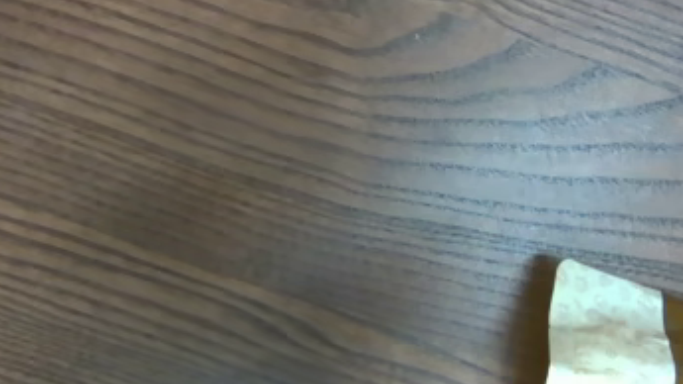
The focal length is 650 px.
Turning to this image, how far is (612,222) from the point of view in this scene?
0.25 meters

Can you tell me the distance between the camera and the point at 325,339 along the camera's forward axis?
252 millimetres

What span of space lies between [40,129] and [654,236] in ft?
0.80

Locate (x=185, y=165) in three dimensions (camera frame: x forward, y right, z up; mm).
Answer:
(254, -61, 10)

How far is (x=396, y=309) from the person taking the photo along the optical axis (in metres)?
0.25

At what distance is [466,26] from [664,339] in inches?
5.61

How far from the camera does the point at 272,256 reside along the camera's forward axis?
0.25 m

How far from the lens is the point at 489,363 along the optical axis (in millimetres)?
251

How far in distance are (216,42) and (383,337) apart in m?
0.13

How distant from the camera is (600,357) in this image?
0.24m

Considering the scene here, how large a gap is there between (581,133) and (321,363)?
135 millimetres

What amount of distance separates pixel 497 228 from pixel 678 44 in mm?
97

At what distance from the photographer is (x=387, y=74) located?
0.824 feet

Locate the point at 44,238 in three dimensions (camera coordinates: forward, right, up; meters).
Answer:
(0.255, -0.118, -0.019)

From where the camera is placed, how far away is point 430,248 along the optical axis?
0.824 feet

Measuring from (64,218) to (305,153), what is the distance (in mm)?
99

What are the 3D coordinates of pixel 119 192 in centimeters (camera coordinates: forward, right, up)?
(25.4, -8.7, -0.1)

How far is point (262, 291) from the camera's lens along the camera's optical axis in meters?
0.25
